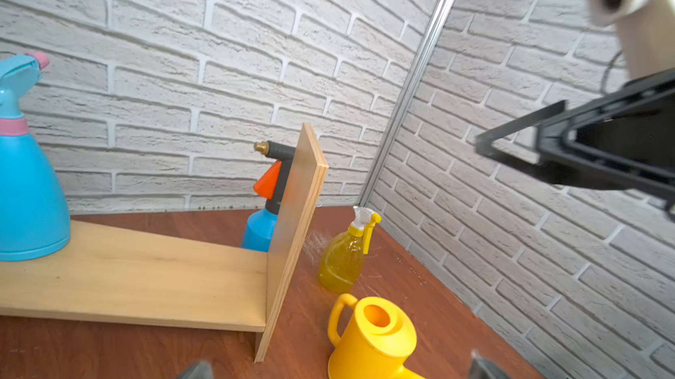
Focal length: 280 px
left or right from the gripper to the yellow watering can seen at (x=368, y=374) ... right
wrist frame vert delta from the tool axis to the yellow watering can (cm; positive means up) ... -26
